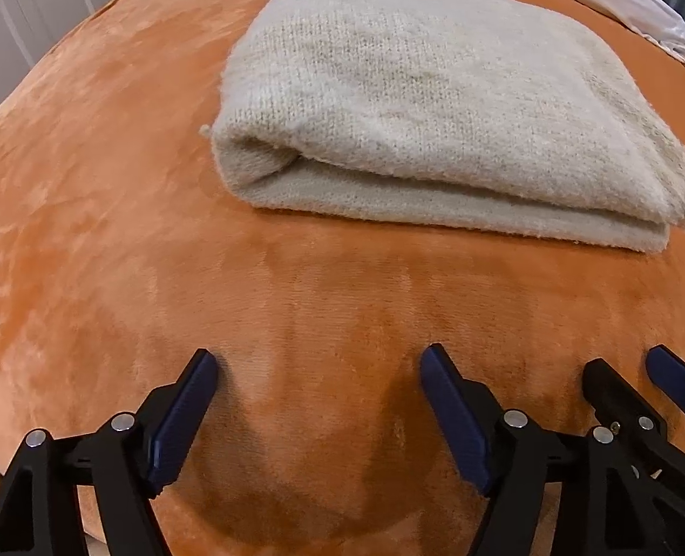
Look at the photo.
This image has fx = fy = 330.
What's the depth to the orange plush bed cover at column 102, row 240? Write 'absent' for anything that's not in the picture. 5.2 inches
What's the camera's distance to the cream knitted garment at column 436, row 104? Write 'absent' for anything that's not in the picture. 4.0 inches
